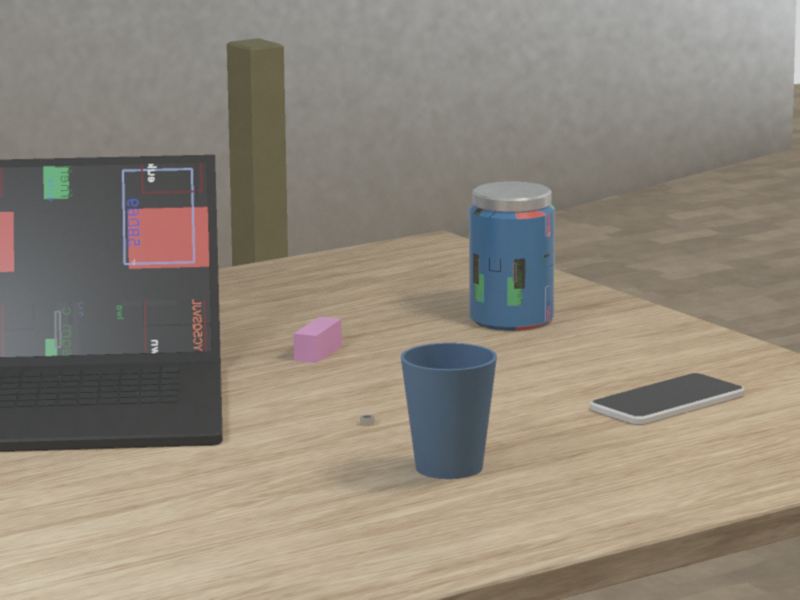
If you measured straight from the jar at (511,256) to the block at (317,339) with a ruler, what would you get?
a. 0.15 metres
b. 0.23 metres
b
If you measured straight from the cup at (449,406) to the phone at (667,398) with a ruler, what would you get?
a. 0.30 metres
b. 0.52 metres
a
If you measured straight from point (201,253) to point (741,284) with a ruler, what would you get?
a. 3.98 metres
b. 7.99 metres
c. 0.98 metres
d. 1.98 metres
a
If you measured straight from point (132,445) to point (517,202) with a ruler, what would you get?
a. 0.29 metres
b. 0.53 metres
b
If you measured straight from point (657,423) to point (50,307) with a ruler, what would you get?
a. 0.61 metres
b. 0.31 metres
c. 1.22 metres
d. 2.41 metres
a
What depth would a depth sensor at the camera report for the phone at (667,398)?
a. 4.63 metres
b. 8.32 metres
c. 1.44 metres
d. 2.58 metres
d
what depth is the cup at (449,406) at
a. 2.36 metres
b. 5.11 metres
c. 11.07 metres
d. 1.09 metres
a
